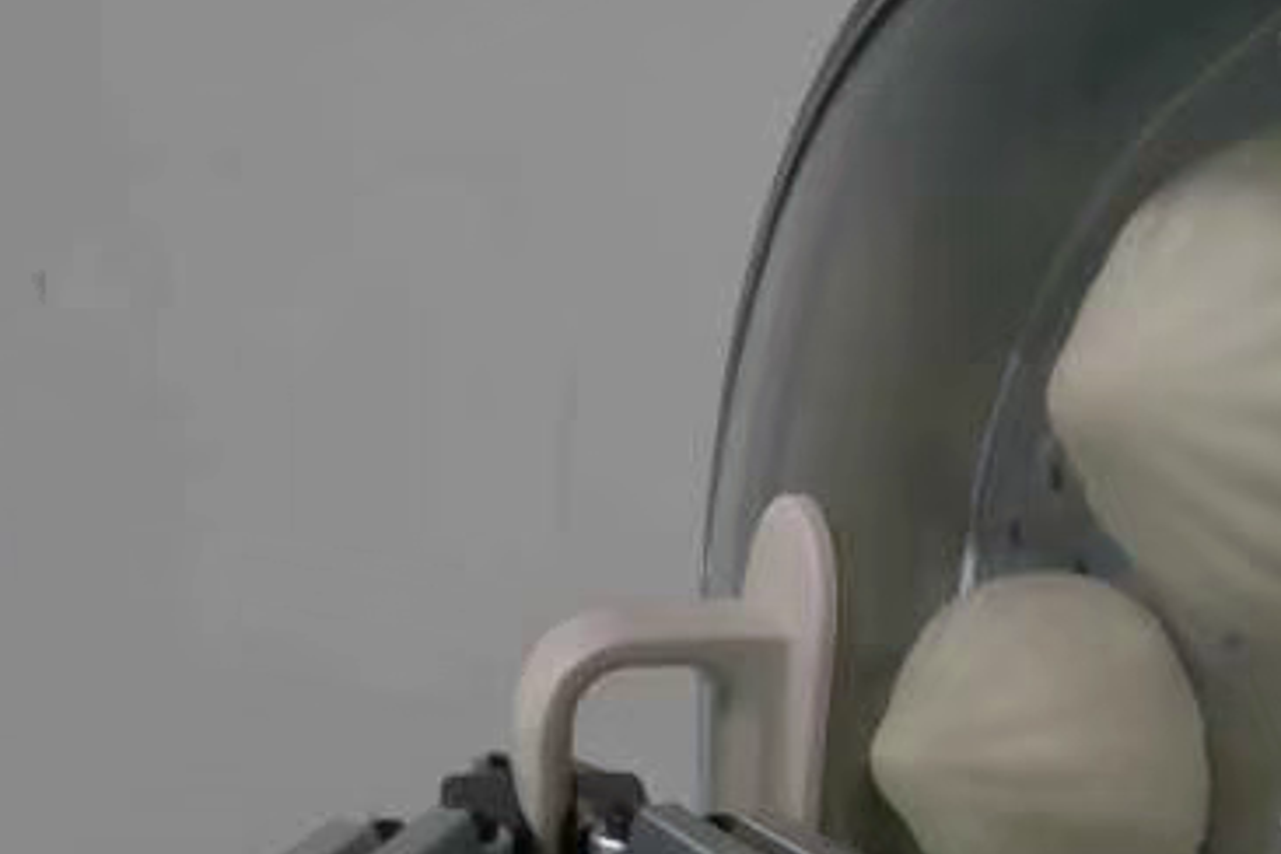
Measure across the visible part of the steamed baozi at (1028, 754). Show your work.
True span ≈ 6.3 cm
Edges: (873, 754), (1202, 754)
Span in pixels = 1202 − 873 = 329 px
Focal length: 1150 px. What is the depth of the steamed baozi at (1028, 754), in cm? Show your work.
Distance = focal length × true span ÷ span in pixels = 1150 × 6.3 ÷ 329 = 22.0 cm
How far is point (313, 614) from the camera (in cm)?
49.3
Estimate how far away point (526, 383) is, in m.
0.483
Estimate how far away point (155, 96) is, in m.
0.459
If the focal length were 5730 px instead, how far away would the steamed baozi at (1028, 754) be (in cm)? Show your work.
Distance = focal length × true span ÷ span in pixels = 5730 × 6.3 ÷ 329 = 109.7 cm
